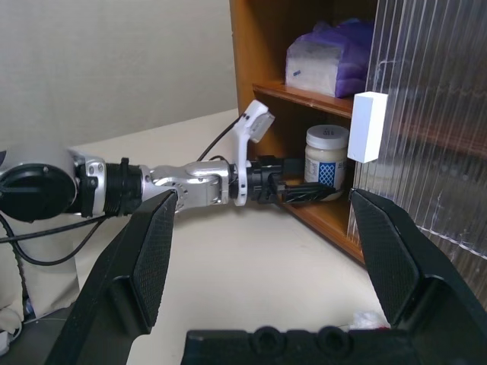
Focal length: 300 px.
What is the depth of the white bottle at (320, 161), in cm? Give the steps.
Physical span ≈ 4.9 cm
Edges: (305, 160), (345, 164)
Span in pixels = √((345 − 305)² + (164 − 160)²) = 40 px
Depth = focal length × physical span / span in pixels = 300 × 4.9 / 40 = 36.8 cm
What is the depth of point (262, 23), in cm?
38.7
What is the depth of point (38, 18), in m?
0.82
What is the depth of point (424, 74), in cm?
21.1
